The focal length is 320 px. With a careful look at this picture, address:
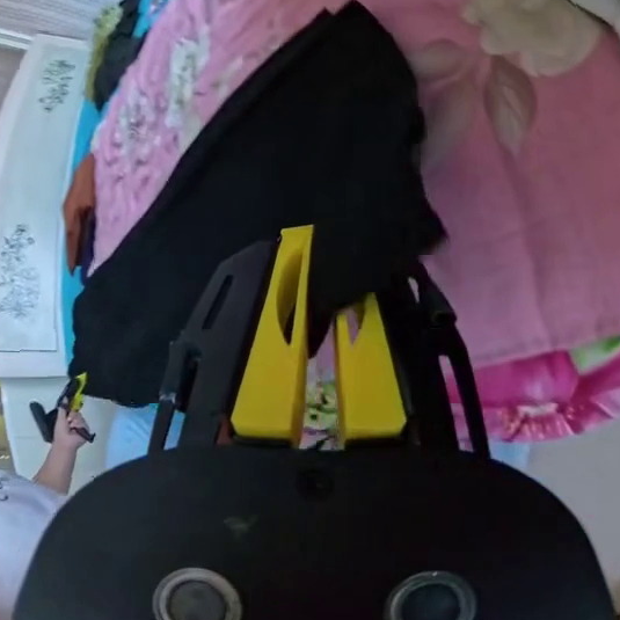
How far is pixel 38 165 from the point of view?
3.982ft

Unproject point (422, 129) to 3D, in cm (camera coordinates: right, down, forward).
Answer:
(6.8, -10.4, 16.5)

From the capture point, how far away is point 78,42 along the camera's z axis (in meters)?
1.29

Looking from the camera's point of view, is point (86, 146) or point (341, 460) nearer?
point (341, 460)

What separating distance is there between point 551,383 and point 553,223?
91 millimetres

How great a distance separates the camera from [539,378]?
15.9cm

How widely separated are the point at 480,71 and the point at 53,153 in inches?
76.95

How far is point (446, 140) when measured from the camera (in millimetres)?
157

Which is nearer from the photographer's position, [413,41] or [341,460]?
[341,460]

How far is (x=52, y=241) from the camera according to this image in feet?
4.15

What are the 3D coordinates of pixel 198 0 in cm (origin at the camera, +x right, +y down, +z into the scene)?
(-20.3, -51.4, 36.8)

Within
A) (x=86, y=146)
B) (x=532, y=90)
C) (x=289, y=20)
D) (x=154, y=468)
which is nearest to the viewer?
(x=154, y=468)

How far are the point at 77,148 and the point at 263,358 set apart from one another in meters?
1.89

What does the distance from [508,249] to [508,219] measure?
16mm

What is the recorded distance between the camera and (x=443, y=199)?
0.17m

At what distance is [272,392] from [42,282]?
5.548 feet

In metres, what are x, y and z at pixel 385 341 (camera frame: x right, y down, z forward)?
(0.018, 0.008, 0.080)

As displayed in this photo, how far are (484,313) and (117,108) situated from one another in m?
1.00

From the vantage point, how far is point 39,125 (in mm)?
1202

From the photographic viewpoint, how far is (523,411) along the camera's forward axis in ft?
0.67

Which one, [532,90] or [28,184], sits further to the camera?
[28,184]

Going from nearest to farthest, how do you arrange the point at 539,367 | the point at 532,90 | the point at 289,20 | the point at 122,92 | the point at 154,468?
the point at 154,468 → the point at 532,90 → the point at 539,367 → the point at 289,20 → the point at 122,92

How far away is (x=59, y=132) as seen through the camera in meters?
1.28
